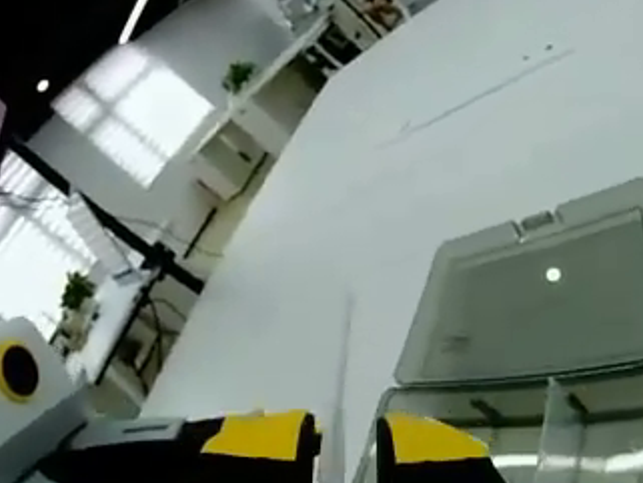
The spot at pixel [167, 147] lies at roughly one hundred ninety-four inches from the camera.
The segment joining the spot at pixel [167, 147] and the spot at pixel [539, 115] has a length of two hundred three inches.
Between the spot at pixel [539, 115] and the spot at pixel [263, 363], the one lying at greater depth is the spot at pixel [263, 363].
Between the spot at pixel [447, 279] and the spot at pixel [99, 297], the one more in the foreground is the spot at pixel [447, 279].
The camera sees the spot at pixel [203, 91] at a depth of two hundred seven inches.
